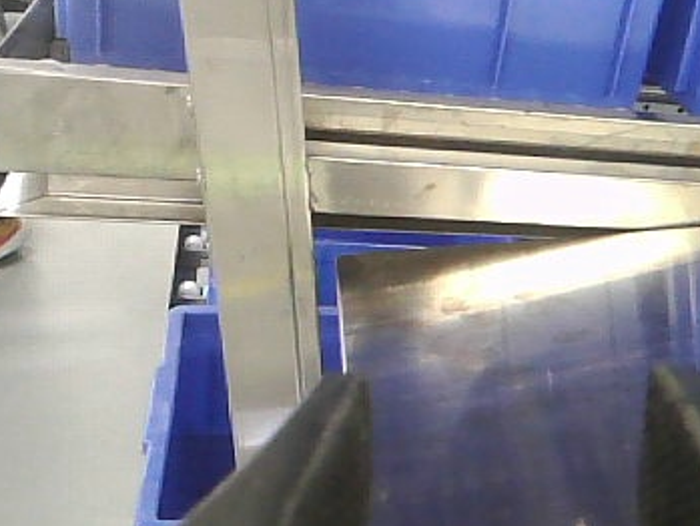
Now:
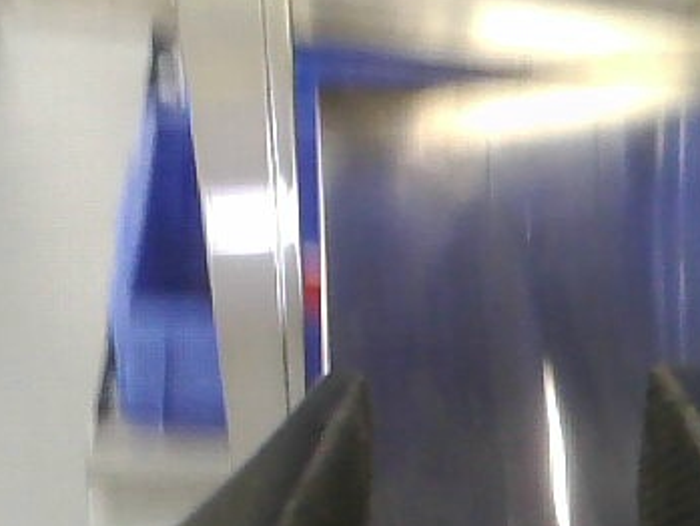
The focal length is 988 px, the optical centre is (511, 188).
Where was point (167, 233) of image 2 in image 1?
[195, 437]
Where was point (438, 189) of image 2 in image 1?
[456, 345]
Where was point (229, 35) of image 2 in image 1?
[252, 217]
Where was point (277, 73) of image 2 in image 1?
[298, 250]
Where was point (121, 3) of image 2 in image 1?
[151, 197]
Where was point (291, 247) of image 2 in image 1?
hidden
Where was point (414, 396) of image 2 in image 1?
out of view
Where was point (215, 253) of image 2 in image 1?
[242, 436]
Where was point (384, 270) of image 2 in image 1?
[407, 424]
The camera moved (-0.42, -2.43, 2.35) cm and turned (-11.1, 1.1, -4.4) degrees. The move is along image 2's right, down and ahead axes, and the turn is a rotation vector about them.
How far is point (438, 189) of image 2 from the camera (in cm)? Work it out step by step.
Match in image 1: (456, 345)
Lens distortion: small
Without the rotation = (456, 345) rotated by (11.1, -1.1, 4.4) degrees = (433, 147)
Shift in y = 147 - 189 = -42 px
Pixels from centre = 147 - 188 = -41 px
Depth = (focal length * move down - pixels from centre * move ahead) / shift = (988 * (-2.43) - (-41) * 2.35) / (-42) = (-2400.84 - (-96.35)) / (-42) = -2304.49 / (-42) = 54.9 cm
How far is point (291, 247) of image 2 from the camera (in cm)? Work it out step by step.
Match in image 1: hidden, so can't triangulate
Estimated depth ~ 68.7 cm
